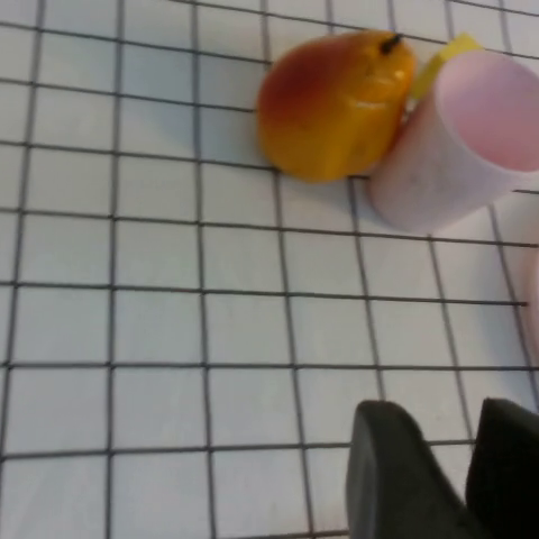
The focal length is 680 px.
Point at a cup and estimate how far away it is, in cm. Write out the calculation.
Location: (456, 142)
Edges: (411, 115), (519, 186)
Size in the image = sqrt((519 - 411)**2 + (186 - 115)**2) = 129 px
Actual size ~ 6.8 cm
Distance = focal length * actual size / size in the image = 680 * 6.8 / 129 = 35.8 cm
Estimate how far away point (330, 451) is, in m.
0.36
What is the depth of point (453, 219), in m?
0.41
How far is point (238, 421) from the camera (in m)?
0.36
